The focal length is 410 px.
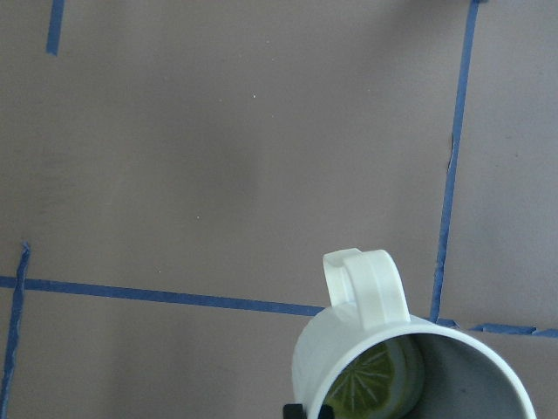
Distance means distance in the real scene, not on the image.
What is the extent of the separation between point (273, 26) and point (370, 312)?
0.314m

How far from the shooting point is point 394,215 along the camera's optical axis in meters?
0.417

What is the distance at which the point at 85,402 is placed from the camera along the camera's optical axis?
1.227ft

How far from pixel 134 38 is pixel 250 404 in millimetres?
365

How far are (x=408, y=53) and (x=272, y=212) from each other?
0.214m

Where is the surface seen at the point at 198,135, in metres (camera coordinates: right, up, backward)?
(-0.077, 0.072, -0.385)

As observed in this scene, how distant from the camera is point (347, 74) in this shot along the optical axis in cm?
40.6

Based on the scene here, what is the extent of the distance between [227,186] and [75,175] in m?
0.138

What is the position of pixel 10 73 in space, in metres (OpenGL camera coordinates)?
(-0.239, 0.123, -0.358)

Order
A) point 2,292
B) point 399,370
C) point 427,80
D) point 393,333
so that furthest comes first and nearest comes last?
point 427,80
point 2,292
point 399,370
point 393,333

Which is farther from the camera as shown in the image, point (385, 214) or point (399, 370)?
point (385, 214)

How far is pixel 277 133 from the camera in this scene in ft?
1.301

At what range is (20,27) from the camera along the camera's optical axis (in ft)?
1.177

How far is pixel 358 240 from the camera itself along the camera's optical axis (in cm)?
41.1

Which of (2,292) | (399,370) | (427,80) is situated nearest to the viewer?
(399,370)

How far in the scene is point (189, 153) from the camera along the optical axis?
38.4 cm

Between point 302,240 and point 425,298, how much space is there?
145 mm

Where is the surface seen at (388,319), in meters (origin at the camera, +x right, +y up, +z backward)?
(0.048, -0.048, -0.180)

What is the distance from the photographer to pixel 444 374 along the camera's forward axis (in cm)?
20.9

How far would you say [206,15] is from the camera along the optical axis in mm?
383

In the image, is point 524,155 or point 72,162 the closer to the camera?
point 72,162

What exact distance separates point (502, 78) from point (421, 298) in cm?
24.9
